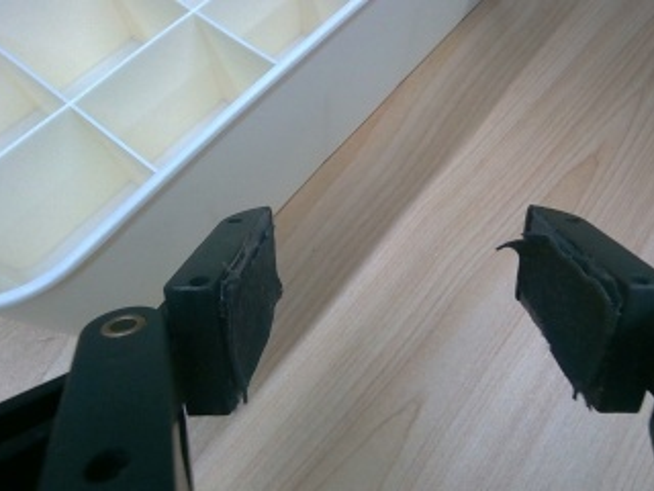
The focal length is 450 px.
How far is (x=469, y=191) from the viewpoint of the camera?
0.194m

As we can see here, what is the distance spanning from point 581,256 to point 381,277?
0.105 metres

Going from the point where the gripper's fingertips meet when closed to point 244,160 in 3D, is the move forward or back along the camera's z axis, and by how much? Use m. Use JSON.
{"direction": "forward", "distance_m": 0.032}

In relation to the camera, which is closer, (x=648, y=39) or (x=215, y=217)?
(x=215, y=217)

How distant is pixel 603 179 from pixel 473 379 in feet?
0.375

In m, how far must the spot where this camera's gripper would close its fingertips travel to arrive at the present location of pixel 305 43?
0.060

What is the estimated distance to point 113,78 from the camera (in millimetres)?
162

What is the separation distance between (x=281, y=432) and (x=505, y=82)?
0.193m

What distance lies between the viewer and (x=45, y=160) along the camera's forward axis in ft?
0.523

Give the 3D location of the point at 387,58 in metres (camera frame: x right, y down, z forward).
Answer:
(0.025, -0.077, 0.180)

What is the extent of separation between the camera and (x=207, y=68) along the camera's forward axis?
0.190 m

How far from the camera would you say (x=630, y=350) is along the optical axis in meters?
0.070

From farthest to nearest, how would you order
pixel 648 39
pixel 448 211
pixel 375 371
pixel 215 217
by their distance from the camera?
1. pixel 648 39
2. pixel 448 211
3. pixel 375 371
4. pixel 215 217

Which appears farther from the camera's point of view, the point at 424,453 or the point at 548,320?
the point at 424,453

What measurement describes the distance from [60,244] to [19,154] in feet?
0.145

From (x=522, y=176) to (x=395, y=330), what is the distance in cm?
9.4

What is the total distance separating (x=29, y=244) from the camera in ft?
0.571

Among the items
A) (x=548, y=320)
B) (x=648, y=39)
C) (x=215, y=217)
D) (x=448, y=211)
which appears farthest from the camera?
(x=648, y=39)

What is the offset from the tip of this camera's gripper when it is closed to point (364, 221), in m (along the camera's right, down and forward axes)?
(0.002, -0.005, 0.083)

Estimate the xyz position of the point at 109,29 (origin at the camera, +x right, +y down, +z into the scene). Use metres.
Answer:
(-0.101, -0.101, 0.216)

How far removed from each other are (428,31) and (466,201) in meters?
0.080

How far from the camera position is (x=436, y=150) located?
0.203 meters

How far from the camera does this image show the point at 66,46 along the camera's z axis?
20.8cm

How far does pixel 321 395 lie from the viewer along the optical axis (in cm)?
16.3

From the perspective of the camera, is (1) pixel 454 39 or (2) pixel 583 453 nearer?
(2) pixel 583 453

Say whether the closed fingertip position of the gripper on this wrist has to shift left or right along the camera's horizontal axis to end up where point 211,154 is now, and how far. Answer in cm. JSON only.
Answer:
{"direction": "left", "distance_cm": 4.5}

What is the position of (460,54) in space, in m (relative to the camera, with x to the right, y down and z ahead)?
(0.070, -0.100, 0.227)
